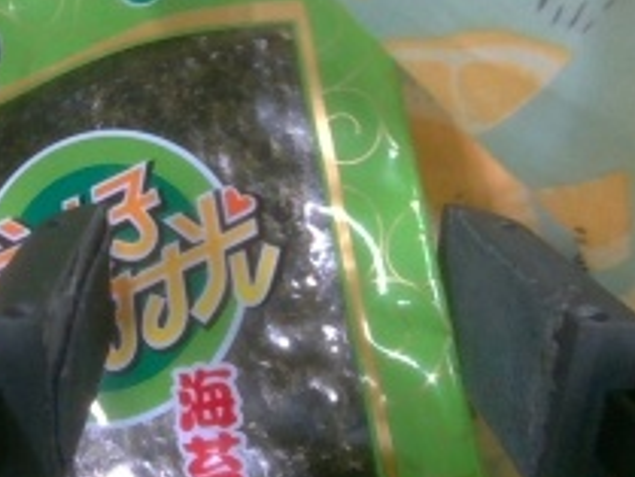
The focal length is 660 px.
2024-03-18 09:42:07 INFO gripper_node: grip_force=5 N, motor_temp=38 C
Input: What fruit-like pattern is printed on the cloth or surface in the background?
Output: orange slices
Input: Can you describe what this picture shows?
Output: A shiny green and dark packet with Chinese characters lies on a surface printed with orange fruit slices, with two dark gripper fingers on either side of the packet's right edge.
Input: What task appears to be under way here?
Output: A gripper seems to be picking up or putting down a packaged snack.
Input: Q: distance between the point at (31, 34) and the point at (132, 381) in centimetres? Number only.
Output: 6.7
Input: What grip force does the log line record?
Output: 5 N
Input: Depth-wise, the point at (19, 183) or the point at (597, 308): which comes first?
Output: point at (597, 308)
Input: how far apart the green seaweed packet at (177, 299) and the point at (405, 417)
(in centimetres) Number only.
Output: 3.9
